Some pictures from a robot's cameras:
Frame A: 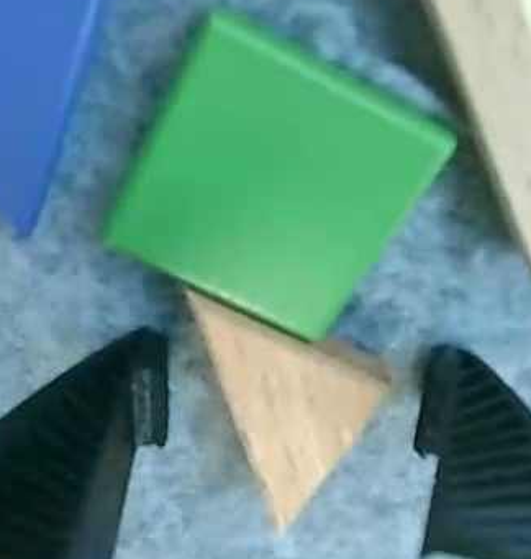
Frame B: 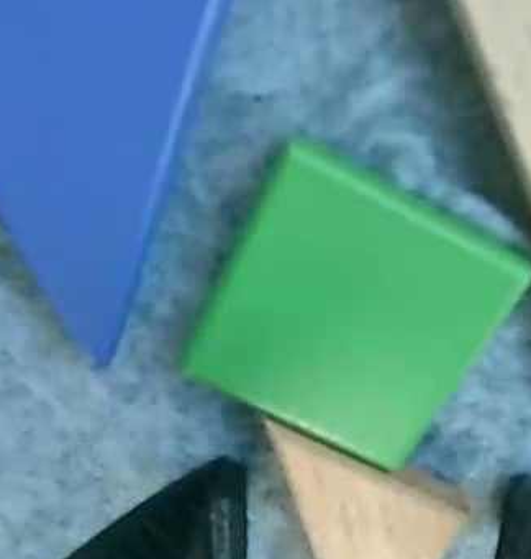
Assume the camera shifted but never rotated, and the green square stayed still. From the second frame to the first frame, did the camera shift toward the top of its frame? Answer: no
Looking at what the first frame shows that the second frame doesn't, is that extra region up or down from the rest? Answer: down
